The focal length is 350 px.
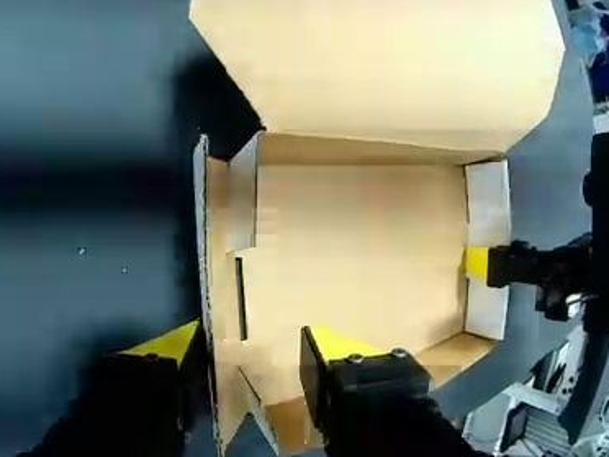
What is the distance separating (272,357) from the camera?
184 mm

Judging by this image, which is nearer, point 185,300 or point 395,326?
point 185,300

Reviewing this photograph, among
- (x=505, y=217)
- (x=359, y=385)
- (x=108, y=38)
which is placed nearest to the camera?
(x=359, y=385)

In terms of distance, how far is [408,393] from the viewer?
77 mm

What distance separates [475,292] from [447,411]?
0.124 metres

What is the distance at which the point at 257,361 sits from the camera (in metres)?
0.180

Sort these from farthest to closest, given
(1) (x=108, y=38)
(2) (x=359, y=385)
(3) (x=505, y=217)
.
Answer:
1. (3) (x=505, y=217)
2. (1) (x=108, y=38)
3. (2) (x=359, y=385)

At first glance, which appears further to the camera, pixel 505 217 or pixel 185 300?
pixel 505 217

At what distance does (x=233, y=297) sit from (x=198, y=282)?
0.019 m

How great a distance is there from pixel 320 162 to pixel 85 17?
0.149m

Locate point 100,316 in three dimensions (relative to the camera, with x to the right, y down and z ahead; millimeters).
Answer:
(-97, 45, 143)

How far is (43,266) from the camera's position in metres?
0.128

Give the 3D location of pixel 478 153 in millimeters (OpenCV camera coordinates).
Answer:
(121, -48, 212)

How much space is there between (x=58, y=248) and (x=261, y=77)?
0.120m

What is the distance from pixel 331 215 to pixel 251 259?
5.2 centimetres

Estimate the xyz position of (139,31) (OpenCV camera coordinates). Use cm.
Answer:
(-8.1, -10.0, 14.0)

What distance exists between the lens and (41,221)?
127 millimetres

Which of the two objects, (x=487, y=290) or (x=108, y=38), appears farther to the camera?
(x=487, y=290)

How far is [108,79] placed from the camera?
0.446 ft

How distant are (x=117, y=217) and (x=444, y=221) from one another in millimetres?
212

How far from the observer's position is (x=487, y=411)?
55.55 inches

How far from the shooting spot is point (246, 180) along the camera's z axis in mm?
133

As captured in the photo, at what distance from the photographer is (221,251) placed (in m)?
0.155
